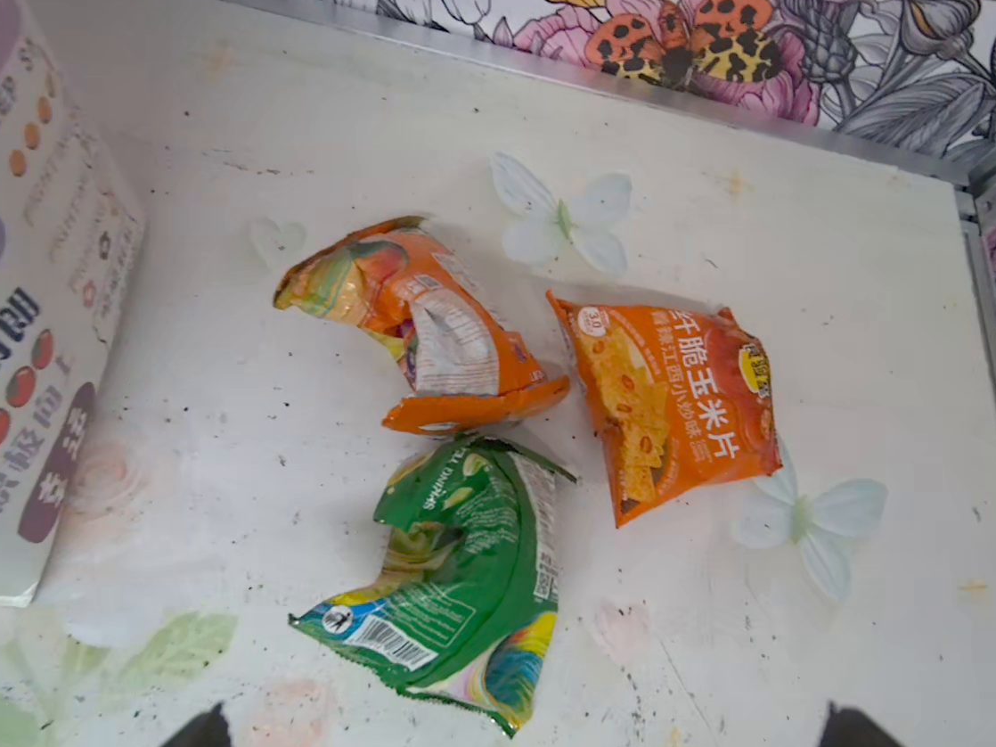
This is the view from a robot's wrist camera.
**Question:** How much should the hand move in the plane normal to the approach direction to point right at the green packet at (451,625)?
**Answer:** 2.9 centimetres left and 10.1 centimetres down.

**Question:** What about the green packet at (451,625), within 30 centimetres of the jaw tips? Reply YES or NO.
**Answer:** YES.

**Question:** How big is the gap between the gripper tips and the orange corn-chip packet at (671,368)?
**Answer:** 28.2 centimetres.

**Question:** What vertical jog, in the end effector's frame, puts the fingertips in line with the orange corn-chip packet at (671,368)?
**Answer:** 5.5 centimetres down.

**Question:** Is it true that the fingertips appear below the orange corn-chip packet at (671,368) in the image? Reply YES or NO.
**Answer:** YES.

